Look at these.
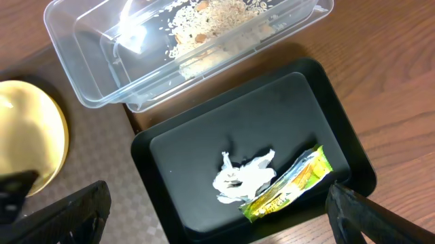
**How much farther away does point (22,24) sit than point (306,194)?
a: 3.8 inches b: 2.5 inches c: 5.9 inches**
b

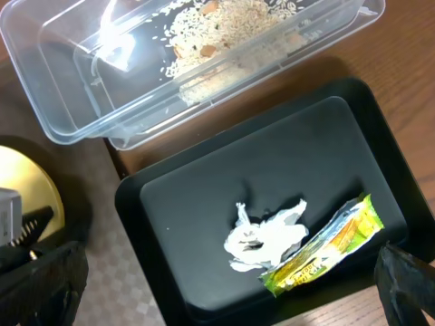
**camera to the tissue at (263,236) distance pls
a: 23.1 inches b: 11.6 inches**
b

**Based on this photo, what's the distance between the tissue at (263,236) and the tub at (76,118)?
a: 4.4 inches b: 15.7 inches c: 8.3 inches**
c

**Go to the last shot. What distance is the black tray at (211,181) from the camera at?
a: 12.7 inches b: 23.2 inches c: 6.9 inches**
a

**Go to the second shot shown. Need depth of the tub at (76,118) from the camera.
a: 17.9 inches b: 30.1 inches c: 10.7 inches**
c

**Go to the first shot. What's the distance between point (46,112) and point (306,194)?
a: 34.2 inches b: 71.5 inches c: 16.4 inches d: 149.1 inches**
c

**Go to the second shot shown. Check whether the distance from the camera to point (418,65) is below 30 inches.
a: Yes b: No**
a

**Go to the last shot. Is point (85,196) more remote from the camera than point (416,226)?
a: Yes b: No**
a

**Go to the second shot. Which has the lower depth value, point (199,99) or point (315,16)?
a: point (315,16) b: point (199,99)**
a

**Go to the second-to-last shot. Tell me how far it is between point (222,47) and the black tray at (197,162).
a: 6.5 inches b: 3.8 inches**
a

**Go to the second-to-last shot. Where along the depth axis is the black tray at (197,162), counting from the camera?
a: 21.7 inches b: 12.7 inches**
b

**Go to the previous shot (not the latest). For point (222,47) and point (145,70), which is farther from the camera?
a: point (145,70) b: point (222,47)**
a

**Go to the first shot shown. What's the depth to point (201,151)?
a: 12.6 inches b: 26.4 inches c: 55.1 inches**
a

